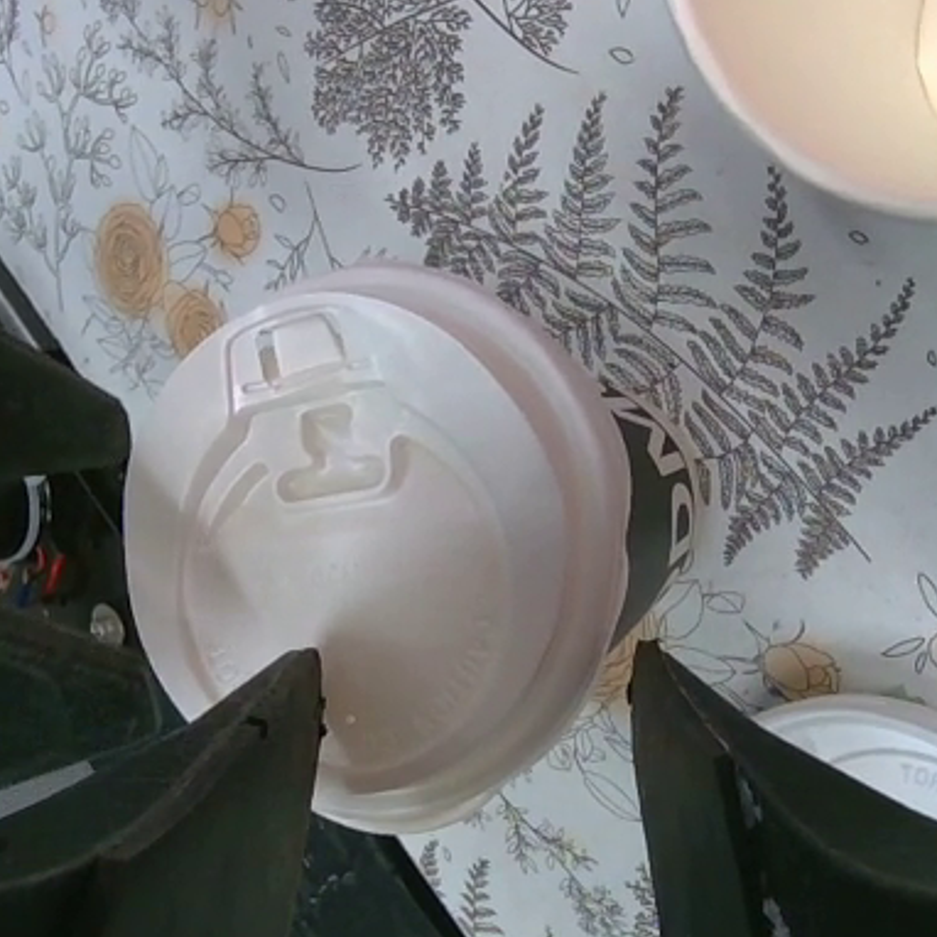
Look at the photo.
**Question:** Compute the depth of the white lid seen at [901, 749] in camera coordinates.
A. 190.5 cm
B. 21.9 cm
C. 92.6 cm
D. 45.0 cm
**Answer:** B.

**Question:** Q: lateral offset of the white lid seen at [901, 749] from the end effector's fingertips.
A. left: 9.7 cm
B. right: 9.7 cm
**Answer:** B.

